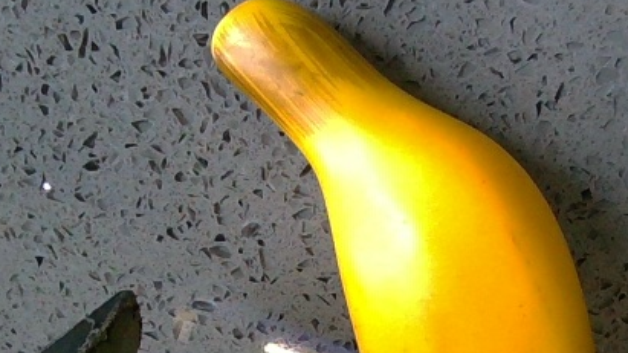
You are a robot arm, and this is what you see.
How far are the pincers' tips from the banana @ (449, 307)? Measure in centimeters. 1.8
